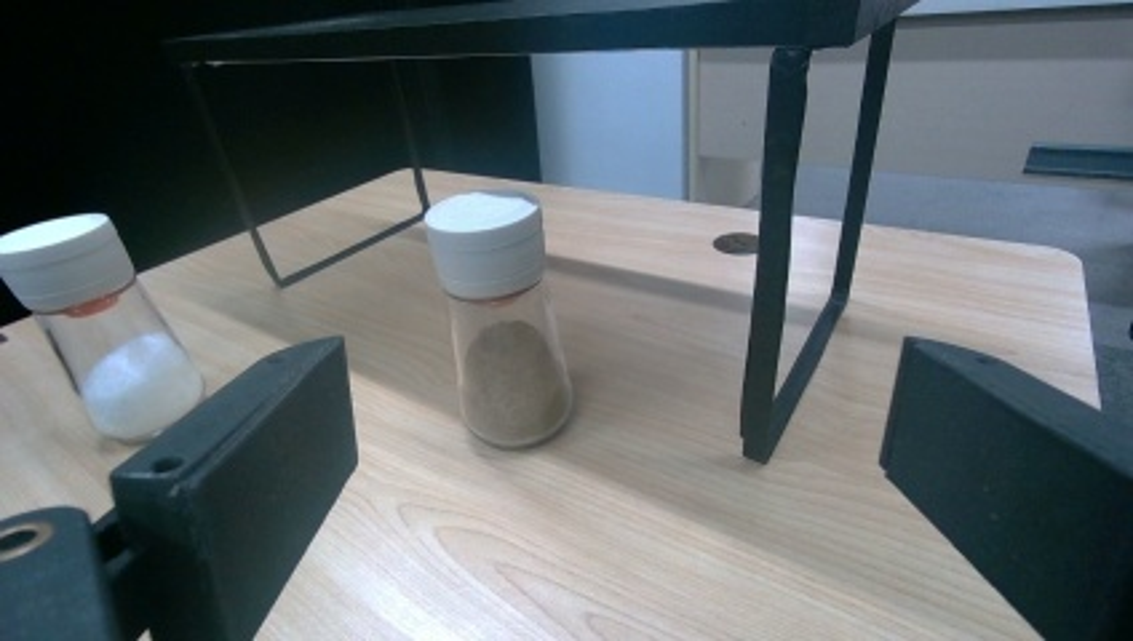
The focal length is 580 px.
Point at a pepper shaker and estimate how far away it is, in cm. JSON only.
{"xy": [503, 321], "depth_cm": 34.2}
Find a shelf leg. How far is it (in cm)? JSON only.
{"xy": [778, 252], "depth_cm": 27.1}
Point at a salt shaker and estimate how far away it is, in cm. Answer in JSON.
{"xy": [102, 327], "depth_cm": 39.4}
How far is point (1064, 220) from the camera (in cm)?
199.0
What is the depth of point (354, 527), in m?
0.348
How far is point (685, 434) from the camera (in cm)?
39.4
